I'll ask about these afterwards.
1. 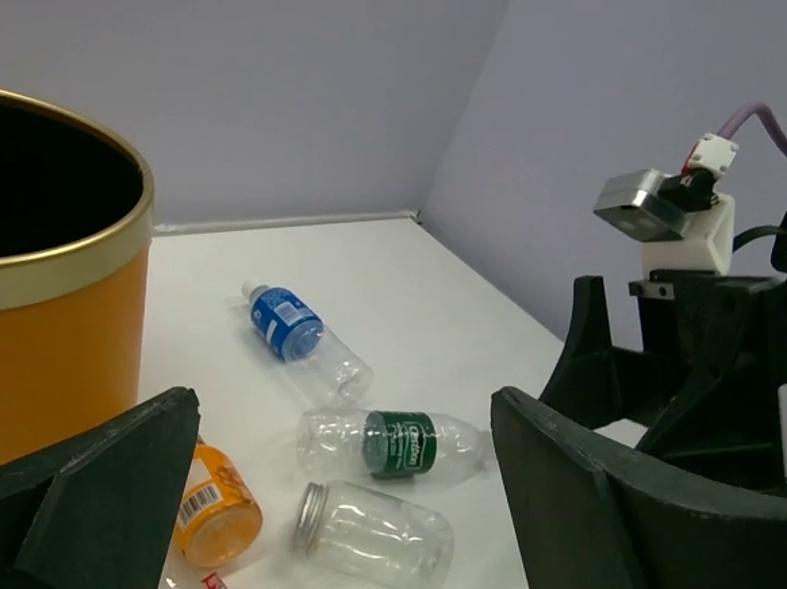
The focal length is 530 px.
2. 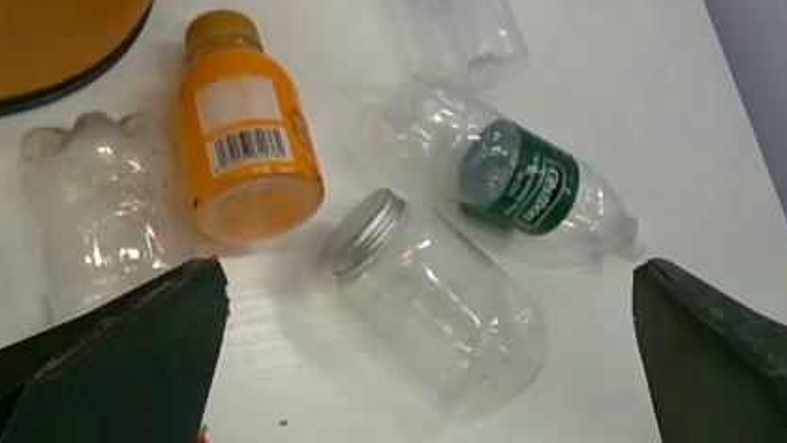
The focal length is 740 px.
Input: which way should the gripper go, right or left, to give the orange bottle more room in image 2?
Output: Right.
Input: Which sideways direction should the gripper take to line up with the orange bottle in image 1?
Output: Left.
